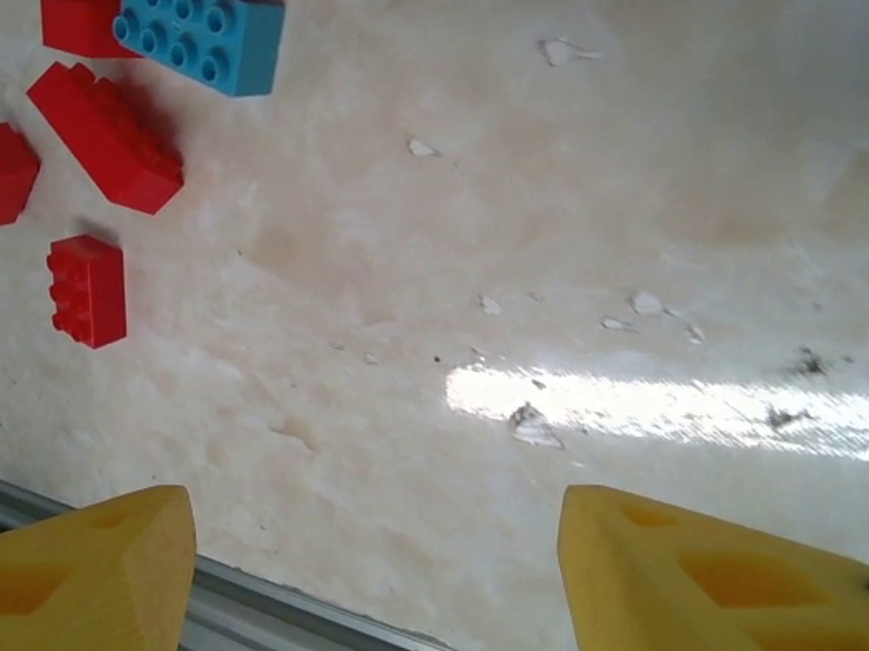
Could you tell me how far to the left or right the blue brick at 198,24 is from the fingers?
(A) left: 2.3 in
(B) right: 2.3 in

(A)

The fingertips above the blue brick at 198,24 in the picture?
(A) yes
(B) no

(B)

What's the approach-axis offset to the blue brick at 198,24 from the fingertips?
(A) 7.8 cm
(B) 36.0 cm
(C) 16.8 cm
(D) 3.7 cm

(C)

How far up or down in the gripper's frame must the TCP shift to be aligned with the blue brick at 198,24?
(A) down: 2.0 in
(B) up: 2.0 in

(B)

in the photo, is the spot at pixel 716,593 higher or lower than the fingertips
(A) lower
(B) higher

(A)

